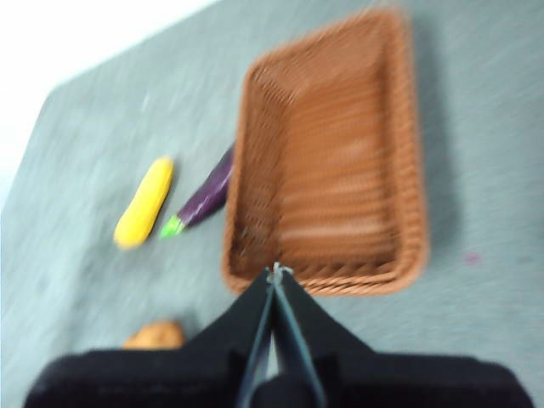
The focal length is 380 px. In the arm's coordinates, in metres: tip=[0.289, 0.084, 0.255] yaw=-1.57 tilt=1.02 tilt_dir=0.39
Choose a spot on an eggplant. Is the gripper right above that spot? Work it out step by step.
Eggplant: pixel (205, 195)
Spot straight below the gripper: (441, 379)
Gap right in the picture ≈ -0.231 m
Gap up in the picture ≈ 0.218 m
Picture right, in the arm's axes = (cos(yaw), sin(yaw)) = (cos(-1.57), sin(-1.57)) = (0.001, -1.000)
Picture up, in the arm's axes = (-sin(yaw), cos(yaw)) = (1.000, 0.001)
Move = gap right * picture right + gap up * picture up = -0.231 * (0.001, -1.000) + 0.218 * (1.000, 0.001) = (0.218, 0.231) m
Goal = tip + move = (0.289, 0.084) + (0.218, 0.231) = (0.507, 0.315) m
Distance to move = sqrt(0.218^2 + 0.231^2) = 0.318 m
Lined up (within 0.02 m)? 0.318 >= 0.02, so no
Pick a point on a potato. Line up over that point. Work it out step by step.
Potato: pixel (155, 335)
Spot straight below the gripper: (441, 379)
Gap right in the picture ≈ -0.285 m
Gap up in the picture ≈ 0.056 m
Picture right, in the arm's axes = (cos(yaw), sin(yaw)) = (cos(-1.57), sin(-1.57)) = (0.001, -1.000)
Picture up, in the arm's axes = (-sin(yaw), cos(yaw)) = (1.000, 0.001)
Move = gap right * picture right + gap up * picture up = -0.285 * (0.001, -1.000) + 0.056 * (1.000, 0.001) = (0.056, 0.285) m
Goal = tip + move = (0.289, 0.084) + (0.056, 0.285) = (0.345, 0.369) m
Distance to move = sqrt(0.056^2 + 0.285^2) = 0.290 m
Lined up before moving (within 0.02 m)? 0.290 >= 0.02, so no
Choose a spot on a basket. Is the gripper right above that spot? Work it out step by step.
Basket: pixel (328, 162)
Spot straight below the gripper: (441, 379)
Gap right in the picture ≈ -0.068 m
Gap up in the picture ≈ 0.219 m
Picture right, in the arm's axes = (cos(yaw), sin(yaw)) = (cos(-1.57), sin(-1.57)) = (0.001, -1.000)
Picture up, in the arm's axes = (-sin(yaw), cos(yaw)) = (1.000, 0.001)
Move = gap right * picture right + gap up * picture up = -0.068 * (0.001, -1.000) + 0.219 * (1.000, 0.001) = (0.219, 0.068) m
Goal = tip + move = (0.289, 0.084) + (0.219, 0.068) = (0.508, 0.152) m
Distance to move = sqrt(0.219^2 + 0.068^2) = 0.229 m
Lined up (within 0.02 m)? 0.229 >= 0.02, so no
